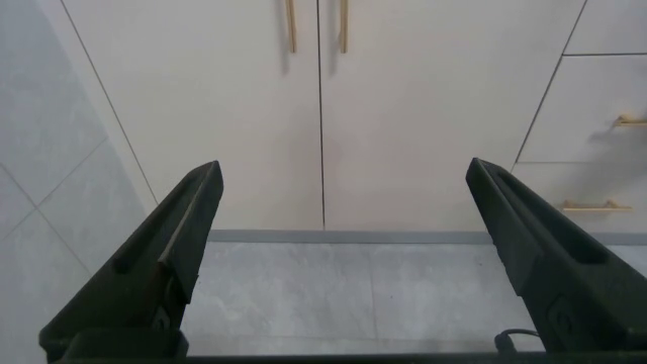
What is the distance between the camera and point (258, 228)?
32.8in

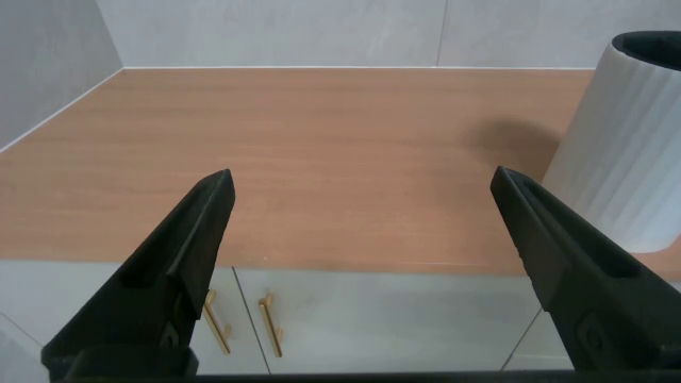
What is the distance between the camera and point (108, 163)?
20.9in

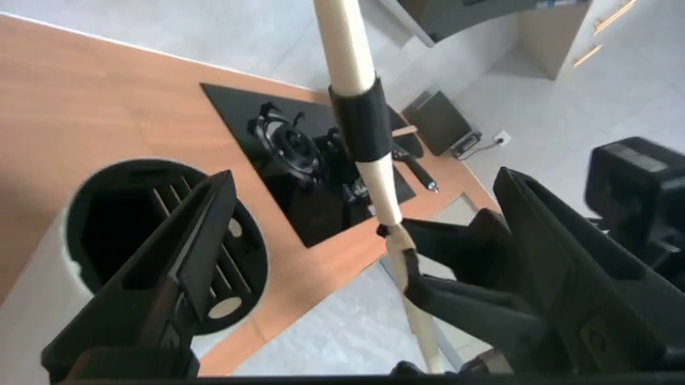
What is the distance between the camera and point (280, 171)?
26.7in

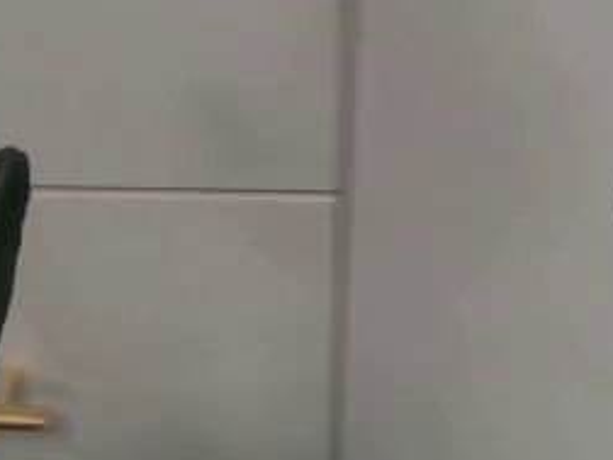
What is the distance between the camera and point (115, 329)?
13.5in

